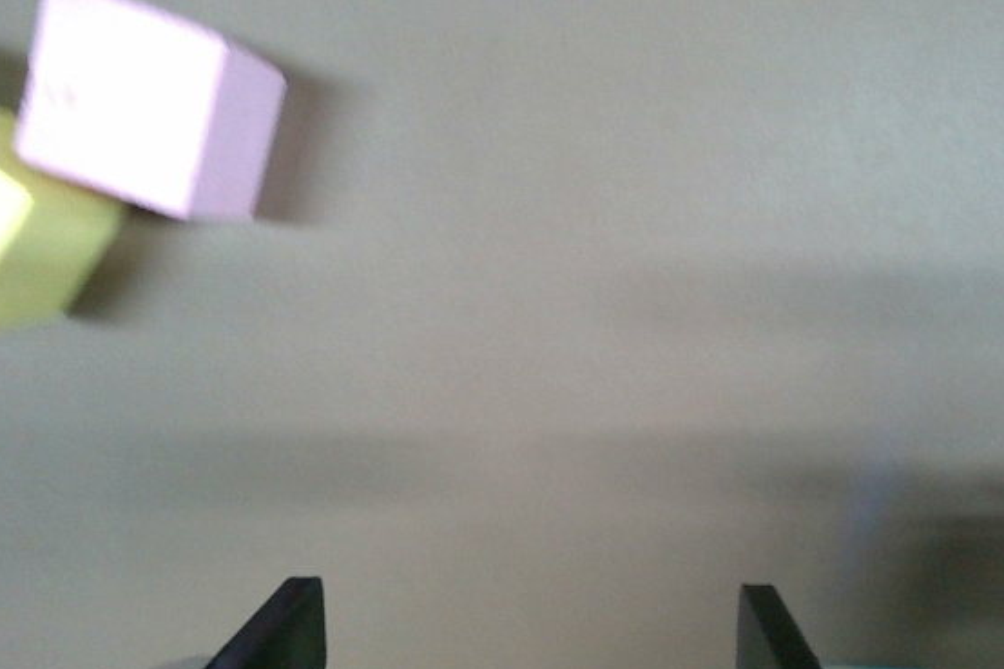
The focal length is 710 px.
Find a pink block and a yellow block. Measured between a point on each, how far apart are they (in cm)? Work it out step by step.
Pink block: pixel (145, 109), depth: about 24.4 cm
Yellow block: pixel (53, 227), depth: about 27.1 cm
Difference across the image: about 6.4 cm
Depth difference = 27.1 - 24.4 = 2.7 cm
Total distance = sqrt(difference across the image^2 + depth difference^2) = sqrt(6.4^2 + 2.7^2) = 6.9 cm
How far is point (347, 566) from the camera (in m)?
0.34
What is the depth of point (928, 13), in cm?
30.4
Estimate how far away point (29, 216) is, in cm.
25.6
